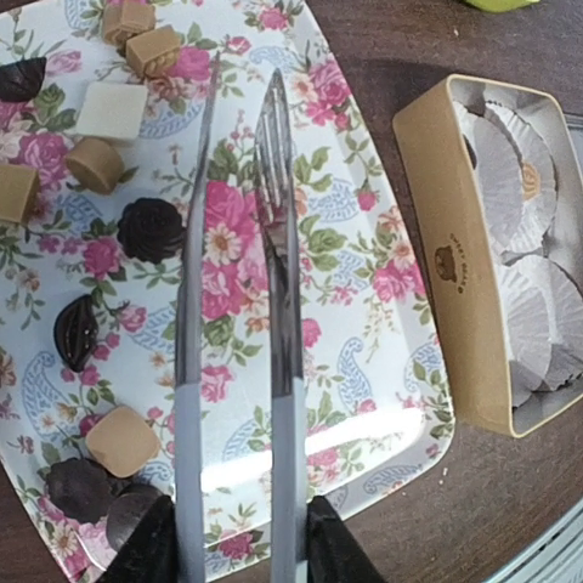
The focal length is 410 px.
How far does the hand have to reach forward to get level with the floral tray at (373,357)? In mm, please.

107 mm

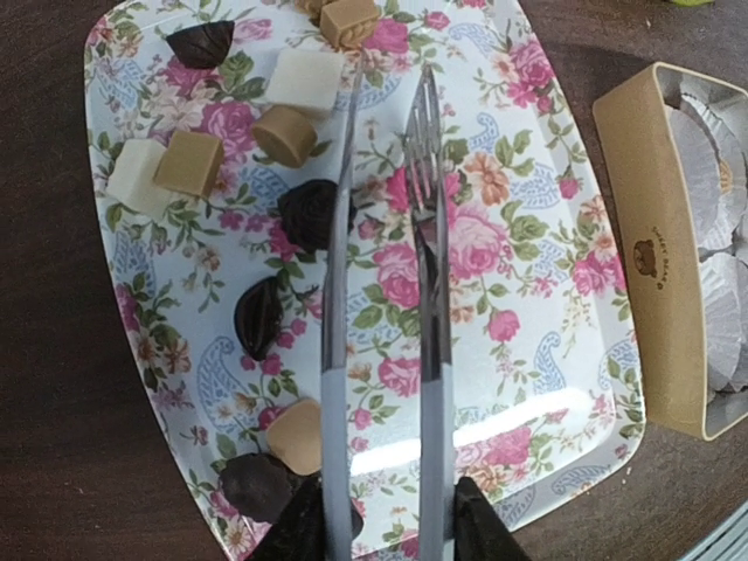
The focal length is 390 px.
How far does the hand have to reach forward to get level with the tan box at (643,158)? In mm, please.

107 mm

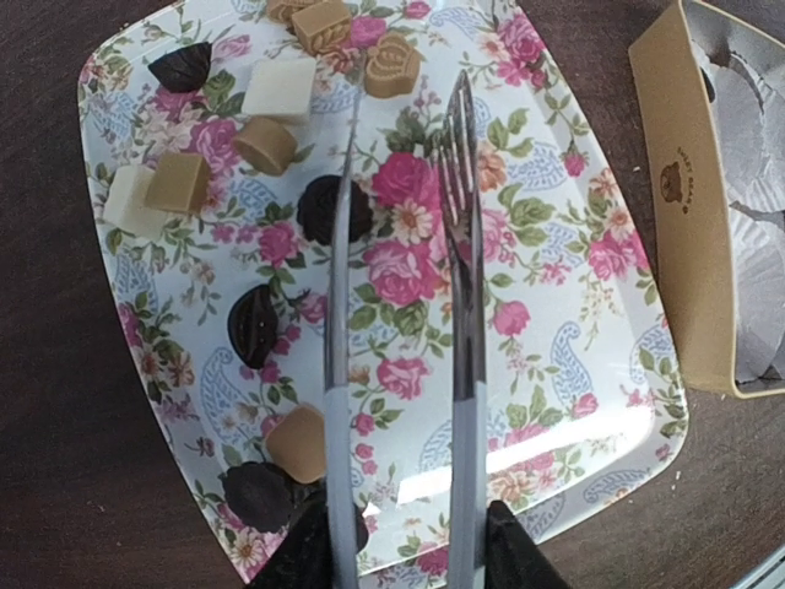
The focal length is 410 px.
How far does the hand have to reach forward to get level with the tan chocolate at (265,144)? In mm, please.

89 mm

